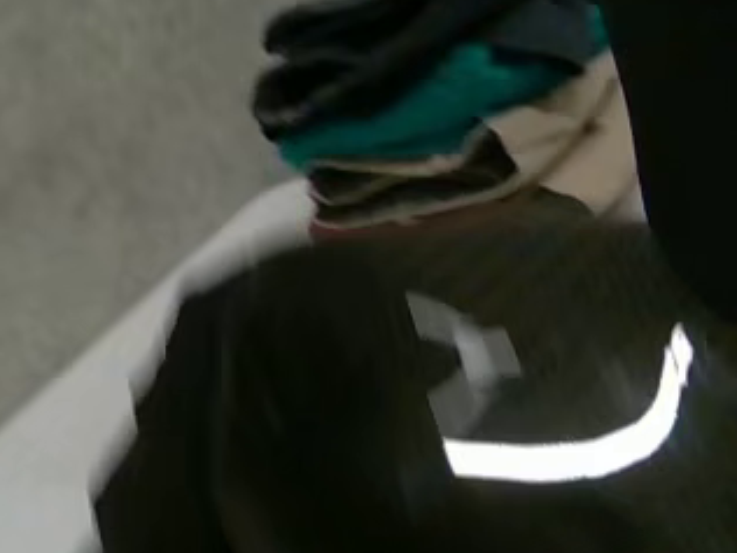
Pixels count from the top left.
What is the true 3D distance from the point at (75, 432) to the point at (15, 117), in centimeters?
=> 28.2 cm
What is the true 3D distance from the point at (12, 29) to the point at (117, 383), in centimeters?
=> 32.4 cm
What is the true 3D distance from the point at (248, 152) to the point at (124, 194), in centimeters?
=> 18.9 cm
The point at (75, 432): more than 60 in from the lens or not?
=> No
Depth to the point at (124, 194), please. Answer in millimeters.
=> 847 mm
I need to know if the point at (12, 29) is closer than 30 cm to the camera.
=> No
